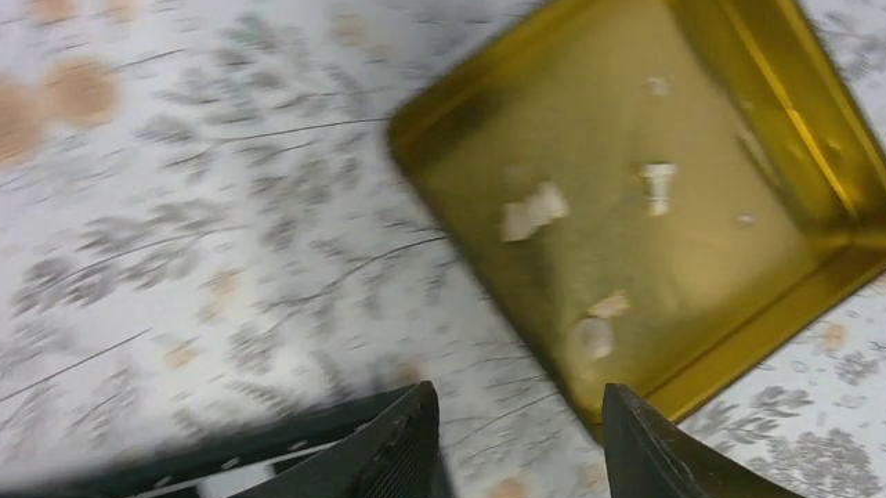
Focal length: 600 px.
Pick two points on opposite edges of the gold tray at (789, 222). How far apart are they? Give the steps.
True size ~ 17.3 cm
Edges: (493, 297), (827, 60)
Size in the image = sqrt((827 - 493)**2 + (297 - 60)**2) = 410 px
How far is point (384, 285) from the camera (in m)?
0.286
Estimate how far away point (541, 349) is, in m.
0.292
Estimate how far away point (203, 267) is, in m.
0.277
